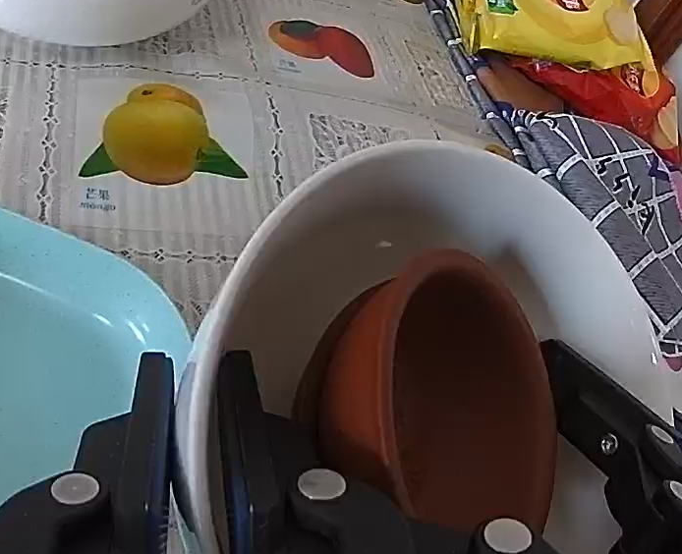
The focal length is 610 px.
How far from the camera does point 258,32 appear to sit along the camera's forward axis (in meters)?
0.39

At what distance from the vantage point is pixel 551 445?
0.459 ft

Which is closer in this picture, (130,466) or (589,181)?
(130,466)

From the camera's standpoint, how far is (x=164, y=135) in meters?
0.30

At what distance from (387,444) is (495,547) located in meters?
0.03

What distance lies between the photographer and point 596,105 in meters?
0.52

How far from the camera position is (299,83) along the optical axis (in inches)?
14.57

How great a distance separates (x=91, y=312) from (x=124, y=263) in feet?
0.09

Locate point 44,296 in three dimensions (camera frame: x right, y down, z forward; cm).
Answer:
(-11.3, 0.9, 21.4)

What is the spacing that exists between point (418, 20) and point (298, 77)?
18.8 cm

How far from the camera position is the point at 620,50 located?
1.523ft

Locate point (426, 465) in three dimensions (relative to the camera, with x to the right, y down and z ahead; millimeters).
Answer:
(21, 42, 132)

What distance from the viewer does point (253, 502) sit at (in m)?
0.08

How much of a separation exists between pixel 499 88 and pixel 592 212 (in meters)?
0.15

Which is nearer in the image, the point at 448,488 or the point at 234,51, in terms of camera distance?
the point at 448,488

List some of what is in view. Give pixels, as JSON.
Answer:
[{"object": "checked cloth", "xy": [655, 242]}]

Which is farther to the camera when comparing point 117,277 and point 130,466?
point 117,277

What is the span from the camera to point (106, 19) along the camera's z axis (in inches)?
10.41
